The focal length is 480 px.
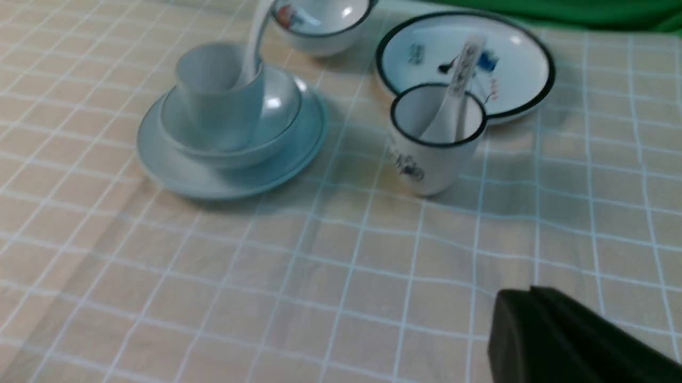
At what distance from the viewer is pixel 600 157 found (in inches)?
18.15

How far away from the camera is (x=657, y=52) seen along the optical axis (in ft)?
1.831

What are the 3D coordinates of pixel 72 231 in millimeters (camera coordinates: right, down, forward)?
(-237, 26, 414)

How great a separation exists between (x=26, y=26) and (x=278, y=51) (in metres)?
0.338

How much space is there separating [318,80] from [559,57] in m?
0.280

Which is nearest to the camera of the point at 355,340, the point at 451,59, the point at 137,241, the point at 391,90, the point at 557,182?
the point at 355,340

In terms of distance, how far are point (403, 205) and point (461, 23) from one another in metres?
0.278

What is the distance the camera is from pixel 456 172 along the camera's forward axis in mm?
400

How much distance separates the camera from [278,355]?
0.339 metres

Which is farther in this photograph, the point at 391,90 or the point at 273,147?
the point at 391,90

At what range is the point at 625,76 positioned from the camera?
535 mm

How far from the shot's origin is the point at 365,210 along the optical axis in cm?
42.4

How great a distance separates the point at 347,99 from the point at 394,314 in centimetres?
25.4

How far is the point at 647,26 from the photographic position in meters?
0.583

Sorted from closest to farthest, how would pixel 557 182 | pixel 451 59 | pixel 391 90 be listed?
pixel 557 182, pixel 391 90, pixel 451 59

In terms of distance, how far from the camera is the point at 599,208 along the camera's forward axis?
422 mm

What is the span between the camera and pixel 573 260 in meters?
0.388

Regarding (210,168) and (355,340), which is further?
(210,168)

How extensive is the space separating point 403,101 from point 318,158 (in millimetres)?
105

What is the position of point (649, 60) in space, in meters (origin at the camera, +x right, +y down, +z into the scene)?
(0.339, -0.160, 0.551)

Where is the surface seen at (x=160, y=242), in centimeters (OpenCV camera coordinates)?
(-15.9, 3.5, 40.5)

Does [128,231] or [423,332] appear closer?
[423,332]

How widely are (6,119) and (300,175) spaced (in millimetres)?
325
